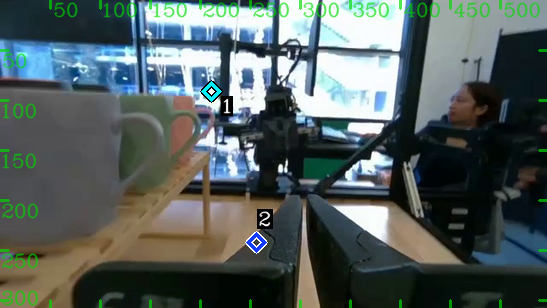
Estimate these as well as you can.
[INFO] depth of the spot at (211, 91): 3.37 metres
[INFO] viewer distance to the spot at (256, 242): 0.07 metres
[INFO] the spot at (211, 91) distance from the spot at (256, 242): 3.50 metres
